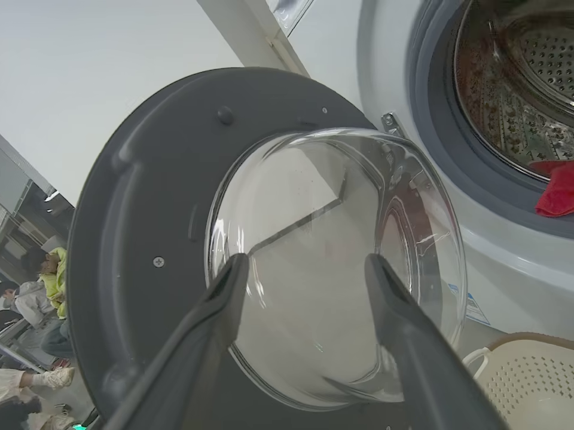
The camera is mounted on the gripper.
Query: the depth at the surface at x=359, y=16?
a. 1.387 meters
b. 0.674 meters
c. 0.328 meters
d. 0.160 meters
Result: c
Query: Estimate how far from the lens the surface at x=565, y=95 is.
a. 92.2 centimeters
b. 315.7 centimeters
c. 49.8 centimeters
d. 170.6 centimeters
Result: c
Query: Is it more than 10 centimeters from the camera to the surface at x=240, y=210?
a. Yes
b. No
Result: a
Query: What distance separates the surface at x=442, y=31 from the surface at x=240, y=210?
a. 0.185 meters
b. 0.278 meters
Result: b
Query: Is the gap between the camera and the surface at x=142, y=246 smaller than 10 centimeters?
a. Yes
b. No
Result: b
